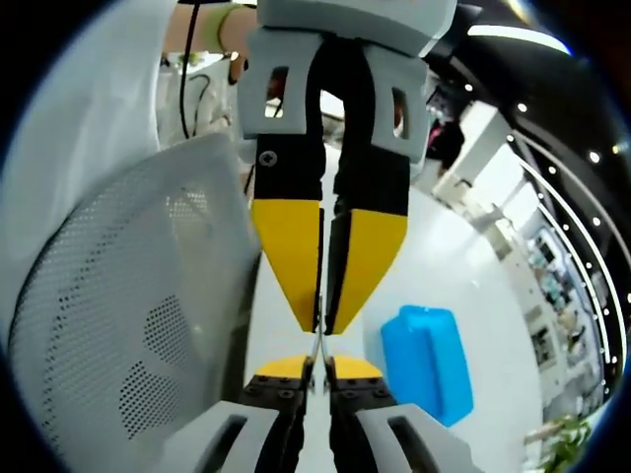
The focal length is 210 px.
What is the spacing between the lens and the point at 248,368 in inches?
6.94

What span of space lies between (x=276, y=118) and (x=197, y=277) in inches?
6.36

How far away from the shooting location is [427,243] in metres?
0.503

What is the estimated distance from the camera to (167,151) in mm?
112

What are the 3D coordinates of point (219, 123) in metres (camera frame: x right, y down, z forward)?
(-0.451, -0.596, 0.745)

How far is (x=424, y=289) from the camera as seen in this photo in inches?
14.67

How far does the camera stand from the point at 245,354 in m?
0.203

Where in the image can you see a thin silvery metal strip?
[319, 339]

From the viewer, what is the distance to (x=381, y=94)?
6.2cm

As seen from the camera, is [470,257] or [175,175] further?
[470,257]

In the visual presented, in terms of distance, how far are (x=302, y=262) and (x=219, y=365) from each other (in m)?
0.185

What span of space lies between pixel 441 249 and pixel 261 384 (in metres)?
0.593

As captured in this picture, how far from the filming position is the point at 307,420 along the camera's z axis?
16.1cm

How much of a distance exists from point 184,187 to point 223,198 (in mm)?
50

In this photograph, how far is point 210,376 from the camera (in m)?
0.163

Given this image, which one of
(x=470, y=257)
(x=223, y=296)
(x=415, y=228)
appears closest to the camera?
(x=223, y=296)

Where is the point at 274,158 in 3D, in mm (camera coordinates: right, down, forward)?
(-14, -32, 63)

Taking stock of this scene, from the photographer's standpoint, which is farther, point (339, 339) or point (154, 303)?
point (339, 339)
